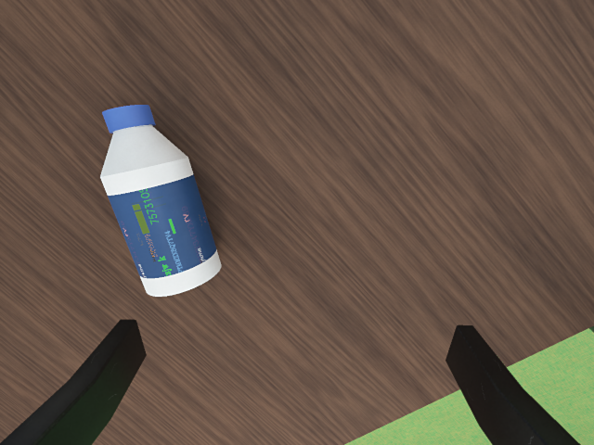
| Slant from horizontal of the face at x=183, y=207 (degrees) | 64° |
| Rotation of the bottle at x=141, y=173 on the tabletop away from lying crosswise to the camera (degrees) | 78° |
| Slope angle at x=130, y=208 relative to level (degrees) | 0° |
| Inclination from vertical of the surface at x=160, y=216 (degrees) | 58° |
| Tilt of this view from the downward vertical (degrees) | 21° |
